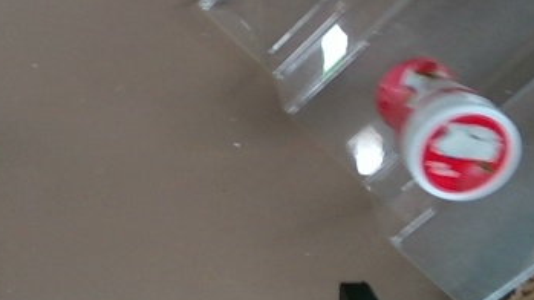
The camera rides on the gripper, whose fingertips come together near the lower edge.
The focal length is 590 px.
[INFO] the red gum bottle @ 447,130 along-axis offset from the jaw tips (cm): 14.2
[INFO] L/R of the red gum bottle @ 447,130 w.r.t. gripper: right
